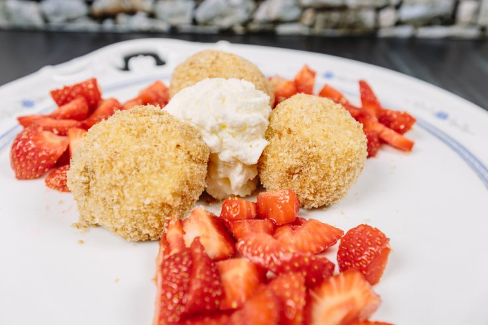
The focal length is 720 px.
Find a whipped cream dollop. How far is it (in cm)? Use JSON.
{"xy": [227, 130], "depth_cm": 29.0}
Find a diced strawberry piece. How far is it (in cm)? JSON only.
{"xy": [202, 283], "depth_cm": 23.5}
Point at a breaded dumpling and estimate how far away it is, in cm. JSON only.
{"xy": [138, 172], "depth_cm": 26.9}
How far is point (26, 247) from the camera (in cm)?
27.3
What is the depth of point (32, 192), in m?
0.303
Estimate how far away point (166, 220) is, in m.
0.272
